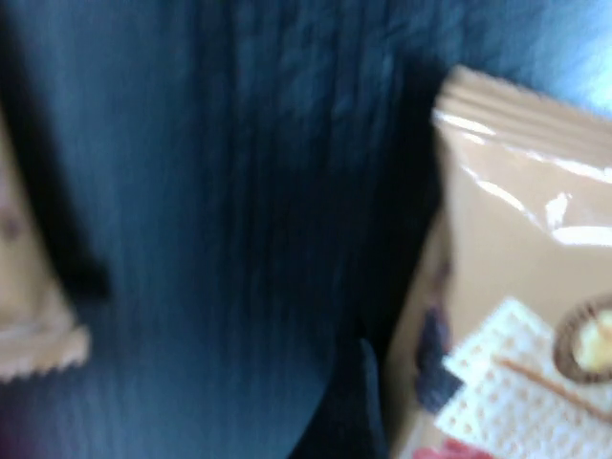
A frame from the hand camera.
> the depth at the point at (435, 42)? Report lengths in mm. No need to be exact. Write numbers in words.
ninety-nine millimetres
> the depth at the point at (479, 257)? Report lengths in mm. No need to be exact. Write numbers in words.
ninety-seven millimetres
> the depth at the point at (298, 269)? Report lengths in mm. No need to be exact. Write numbers in words.
one hundred seventeen millimetres
> the depth at the point at (238, 427)? Report lengths in mm. No need to be exact. Write numbers in words.
one hundred thirty-three millimetres
> the depth at the point at (550, 64)? Report lengths in mm. No need to be exact. Write numbers in words.
one hundred one millimetres
> the depth at the point at (553, 86)? Report lengths in mm. No need to be exact. Write numbers in words.
one hundred three millimetres
